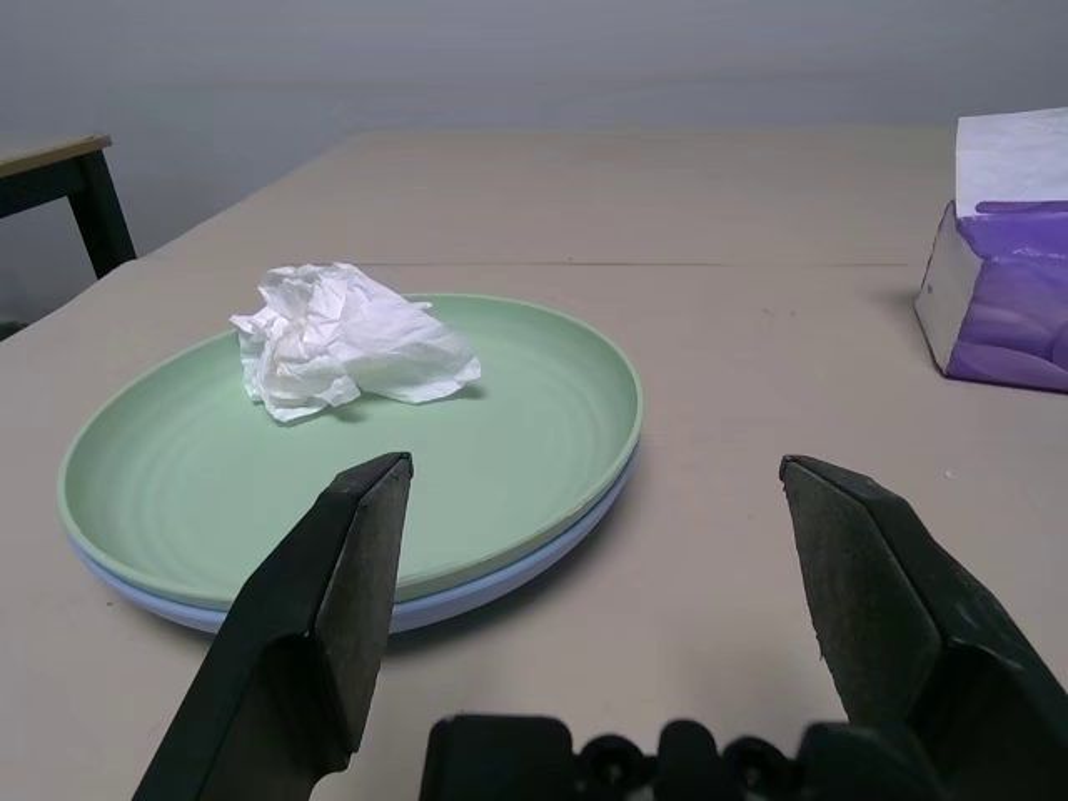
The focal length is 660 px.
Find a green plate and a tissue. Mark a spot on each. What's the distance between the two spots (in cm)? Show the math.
Green plate: pixel (503, 433), depth: about 23.9 cm
Tissue: pixel (342, 339), depth: about 24.8 cm
Gap in the image plane: about 7.1 cm
Depth gap = 24.8 - 23.9 = 0.9 cm
Straight-line distance = sqrt(gap in the image plane^2 + depth gap^2) = sqrt(7.1^2 + 0.9^2) = 7.2 cm
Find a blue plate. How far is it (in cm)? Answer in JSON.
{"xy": [419, 604], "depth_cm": 15.8}
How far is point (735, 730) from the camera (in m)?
0.152
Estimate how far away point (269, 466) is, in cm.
23.1
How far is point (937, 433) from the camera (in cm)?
25.6
